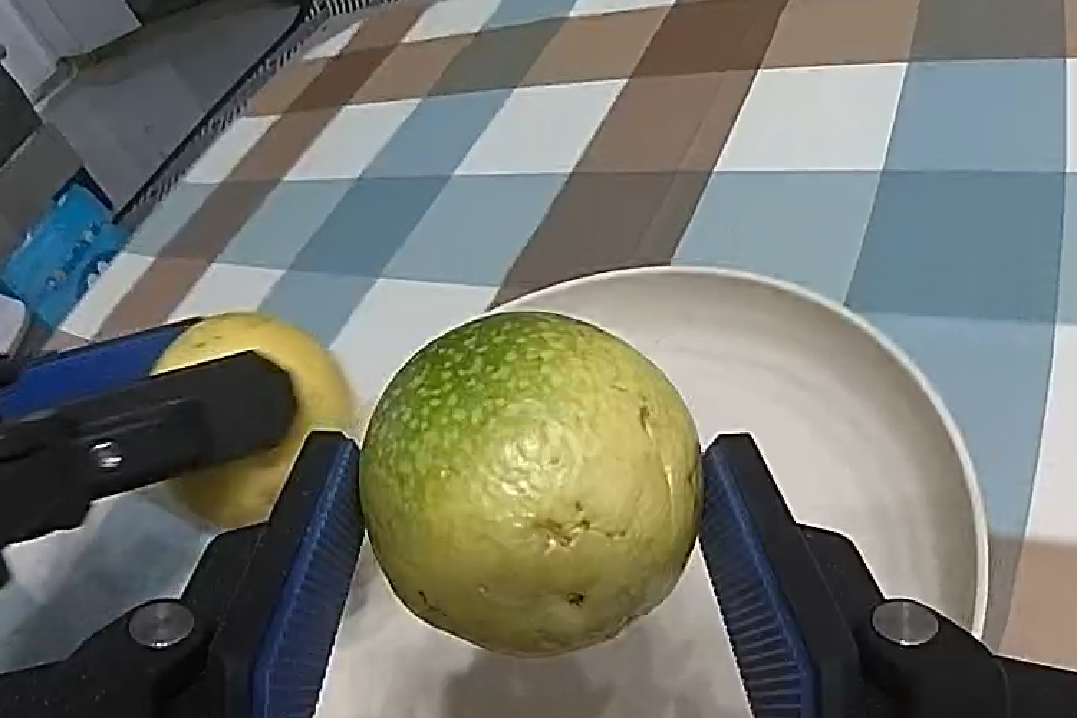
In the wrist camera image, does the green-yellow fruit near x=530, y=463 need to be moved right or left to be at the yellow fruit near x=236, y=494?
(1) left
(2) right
1
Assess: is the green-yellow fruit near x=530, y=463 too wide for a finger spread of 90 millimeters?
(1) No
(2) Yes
1
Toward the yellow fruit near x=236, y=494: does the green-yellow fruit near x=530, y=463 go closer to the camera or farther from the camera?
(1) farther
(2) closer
1
